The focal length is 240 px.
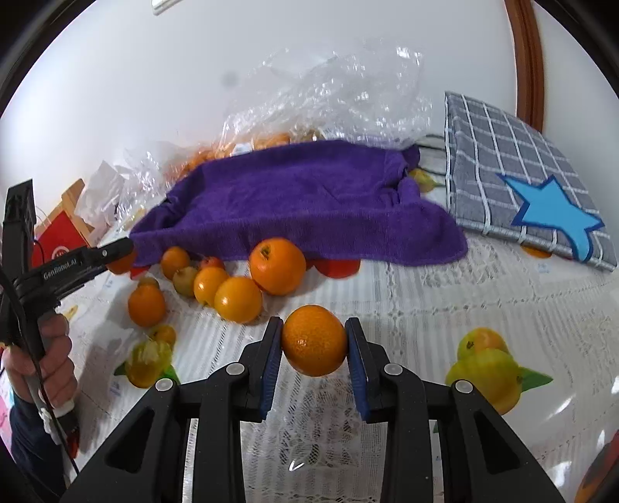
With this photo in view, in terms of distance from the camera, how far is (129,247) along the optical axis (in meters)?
0.188

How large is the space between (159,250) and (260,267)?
0.529ft

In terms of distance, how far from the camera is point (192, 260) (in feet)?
0.738

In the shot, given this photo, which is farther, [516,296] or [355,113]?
[355,113]

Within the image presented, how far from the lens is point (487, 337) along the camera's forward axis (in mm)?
122

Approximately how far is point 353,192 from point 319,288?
0.442ft

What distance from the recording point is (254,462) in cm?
9.6

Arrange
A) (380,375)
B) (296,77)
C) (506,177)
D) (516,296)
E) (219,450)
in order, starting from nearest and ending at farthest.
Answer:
(219,450) → (380,375) → (516,296) → (506,177) → (296,77)

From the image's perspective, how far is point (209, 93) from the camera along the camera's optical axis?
42.0cm

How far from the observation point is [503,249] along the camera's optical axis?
0.543 feet

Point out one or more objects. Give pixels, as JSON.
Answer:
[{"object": "lace tablecloth", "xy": [425, 309]}, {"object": "blue star", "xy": [541, 201]}]

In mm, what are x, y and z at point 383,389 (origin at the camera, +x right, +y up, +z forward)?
(23, -42, 69)

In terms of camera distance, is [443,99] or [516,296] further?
[443,99]

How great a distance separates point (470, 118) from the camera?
26.0 centimetres

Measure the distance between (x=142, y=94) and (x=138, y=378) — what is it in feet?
2.299

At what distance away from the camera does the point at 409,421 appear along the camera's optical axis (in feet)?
0.165

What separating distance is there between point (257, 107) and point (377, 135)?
0.276 metres

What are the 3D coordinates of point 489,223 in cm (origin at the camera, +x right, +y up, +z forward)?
(15.6, 3.6, 16.8)
